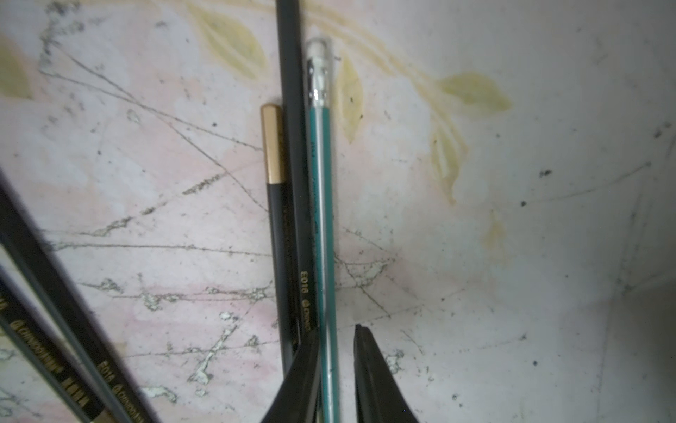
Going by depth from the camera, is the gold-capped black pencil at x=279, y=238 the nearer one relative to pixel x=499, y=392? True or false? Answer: True
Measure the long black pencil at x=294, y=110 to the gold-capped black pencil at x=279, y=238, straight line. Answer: ~43 millimetres
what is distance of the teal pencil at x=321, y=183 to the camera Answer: It's about 87 millimetres away.
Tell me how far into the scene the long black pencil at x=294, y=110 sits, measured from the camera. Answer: Around 81 millimetres.
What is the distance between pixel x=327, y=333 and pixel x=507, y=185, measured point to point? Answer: Best guess: 93 millimetres.
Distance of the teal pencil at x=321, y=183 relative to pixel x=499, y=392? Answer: About 134 millimetres, straight-line.
